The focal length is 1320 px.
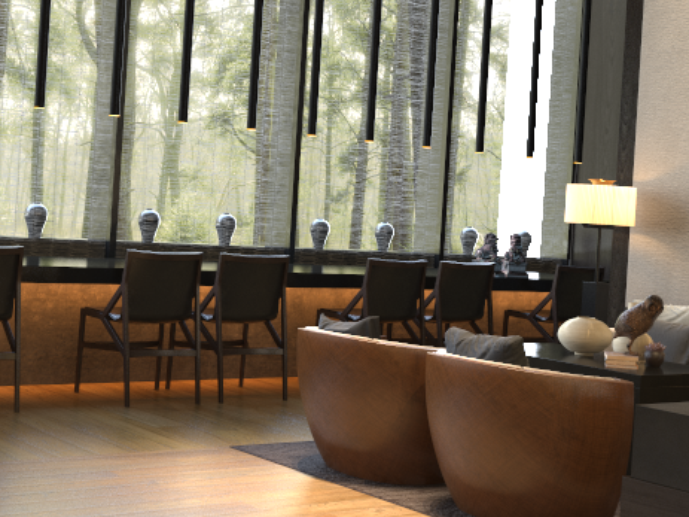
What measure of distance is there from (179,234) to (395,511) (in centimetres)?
490

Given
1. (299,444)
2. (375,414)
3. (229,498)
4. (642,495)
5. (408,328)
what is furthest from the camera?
(408,328)

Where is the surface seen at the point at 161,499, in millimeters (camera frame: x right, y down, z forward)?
(-672, 884, 4871)

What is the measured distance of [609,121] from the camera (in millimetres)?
11458

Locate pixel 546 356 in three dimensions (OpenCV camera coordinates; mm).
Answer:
(879, 426, 5746)

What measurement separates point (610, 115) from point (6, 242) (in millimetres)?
5432

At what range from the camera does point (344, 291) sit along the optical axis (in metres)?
8.82

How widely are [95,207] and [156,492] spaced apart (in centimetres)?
439

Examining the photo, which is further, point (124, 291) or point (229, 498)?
point (124, 291)

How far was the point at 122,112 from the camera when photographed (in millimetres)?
9074

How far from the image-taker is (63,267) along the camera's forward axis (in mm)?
7235

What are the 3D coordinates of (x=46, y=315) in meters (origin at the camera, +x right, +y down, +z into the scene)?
(-1.71, 0.32, 7.56)

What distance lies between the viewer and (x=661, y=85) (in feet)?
23.6

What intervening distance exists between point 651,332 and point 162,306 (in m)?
2.59

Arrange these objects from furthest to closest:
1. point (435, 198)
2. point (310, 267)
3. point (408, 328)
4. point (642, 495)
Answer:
point (435, 198) → point (310, 267) → point (408, 328) → point (642, 495)

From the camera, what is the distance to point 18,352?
6610 millimetres

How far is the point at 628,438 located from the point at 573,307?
435 cm

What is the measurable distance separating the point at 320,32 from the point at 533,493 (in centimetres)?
464

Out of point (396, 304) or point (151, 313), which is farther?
point (396, 304)

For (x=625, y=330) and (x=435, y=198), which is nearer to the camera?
(x=625, y=330)

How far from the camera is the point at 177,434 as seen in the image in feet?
20.5

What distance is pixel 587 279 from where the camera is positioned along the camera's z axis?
29.7 feet

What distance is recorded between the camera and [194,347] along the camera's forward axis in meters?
7.25
